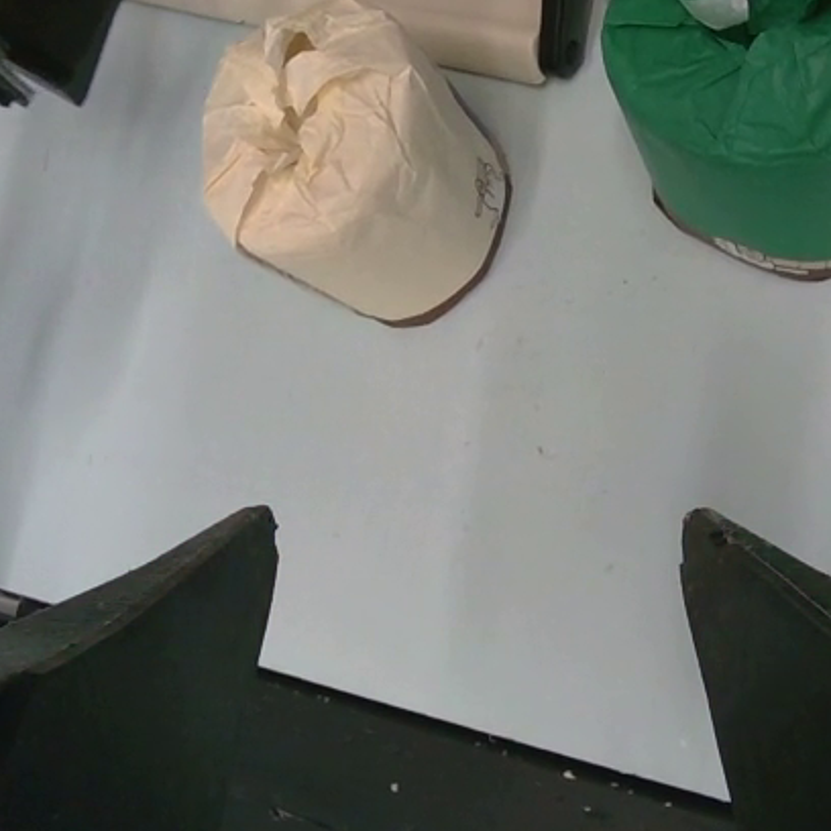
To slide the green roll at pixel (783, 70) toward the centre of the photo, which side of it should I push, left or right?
right
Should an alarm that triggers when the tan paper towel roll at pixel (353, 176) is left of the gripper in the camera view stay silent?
no
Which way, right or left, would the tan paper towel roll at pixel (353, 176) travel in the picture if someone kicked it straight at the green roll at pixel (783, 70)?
right
